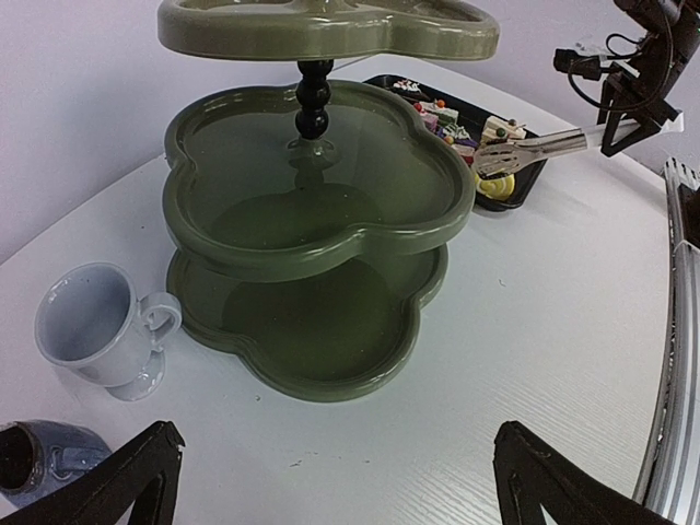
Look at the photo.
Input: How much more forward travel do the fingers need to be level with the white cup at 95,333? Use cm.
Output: Around 14.7 cm to go.
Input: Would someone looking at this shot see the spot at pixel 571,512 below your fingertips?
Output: Yes.
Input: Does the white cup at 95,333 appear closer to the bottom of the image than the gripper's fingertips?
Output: No.
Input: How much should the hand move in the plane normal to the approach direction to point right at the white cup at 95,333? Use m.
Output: You'd move 0.203 m left and 0.082 m down.
